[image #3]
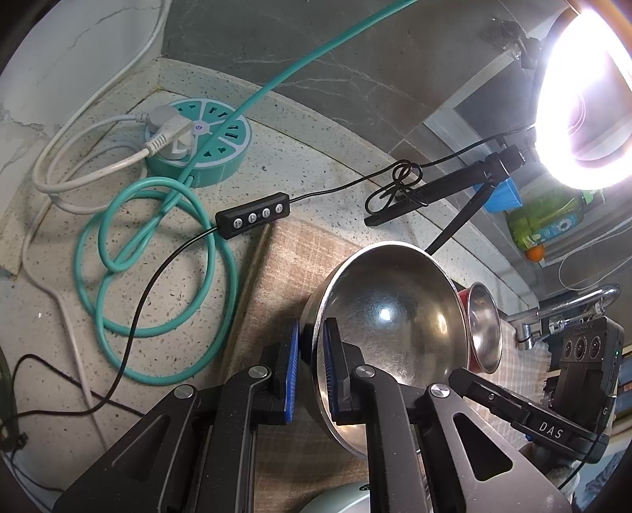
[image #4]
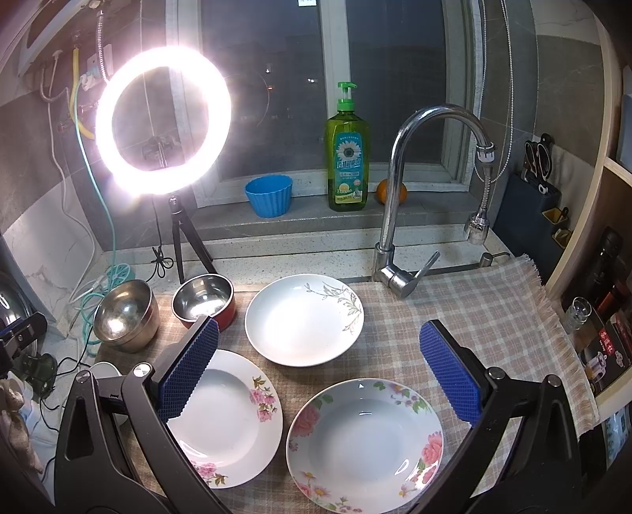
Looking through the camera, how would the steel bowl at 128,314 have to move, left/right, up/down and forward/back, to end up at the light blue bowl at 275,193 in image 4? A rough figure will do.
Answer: 271 mm right, 242 mm up and 151 mm forward
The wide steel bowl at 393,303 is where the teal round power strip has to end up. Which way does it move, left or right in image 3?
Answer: Right
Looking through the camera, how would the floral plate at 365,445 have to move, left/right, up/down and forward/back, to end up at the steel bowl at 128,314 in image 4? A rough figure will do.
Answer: 417 mm left, 112 mm up and 129 mm forward
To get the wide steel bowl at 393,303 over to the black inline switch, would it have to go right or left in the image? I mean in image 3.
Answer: Left
